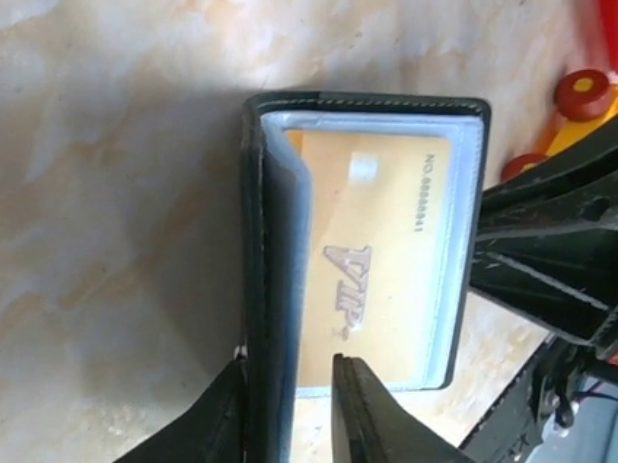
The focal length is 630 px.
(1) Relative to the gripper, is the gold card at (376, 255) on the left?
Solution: no
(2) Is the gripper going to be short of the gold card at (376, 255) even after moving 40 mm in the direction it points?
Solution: yes
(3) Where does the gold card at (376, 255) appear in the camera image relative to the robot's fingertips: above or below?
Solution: above
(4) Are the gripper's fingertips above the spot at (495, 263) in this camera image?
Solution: no
